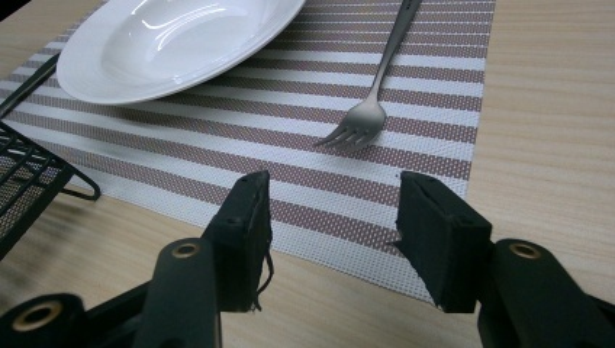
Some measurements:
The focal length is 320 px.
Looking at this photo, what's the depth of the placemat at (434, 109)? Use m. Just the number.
0.178
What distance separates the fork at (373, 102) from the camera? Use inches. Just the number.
7.4
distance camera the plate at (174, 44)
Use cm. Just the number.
27.7
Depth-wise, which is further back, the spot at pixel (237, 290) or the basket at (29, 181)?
basket at (29, 181)
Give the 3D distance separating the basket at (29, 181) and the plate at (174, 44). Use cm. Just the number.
17.0
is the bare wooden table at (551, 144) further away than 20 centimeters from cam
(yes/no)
No.
